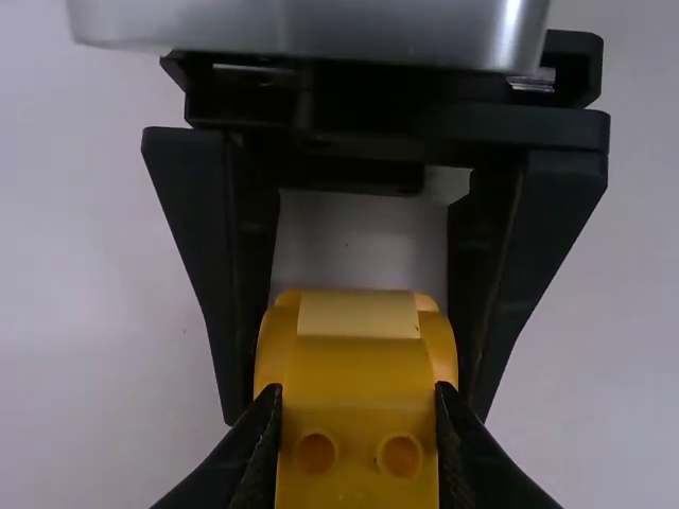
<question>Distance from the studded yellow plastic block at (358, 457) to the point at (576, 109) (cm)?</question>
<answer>8.6 centimetres</answer>
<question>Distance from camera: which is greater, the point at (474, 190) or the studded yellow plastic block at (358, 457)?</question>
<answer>the point at (474, 190)</answer>
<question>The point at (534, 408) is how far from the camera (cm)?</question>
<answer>14.0 centimetres</answer>
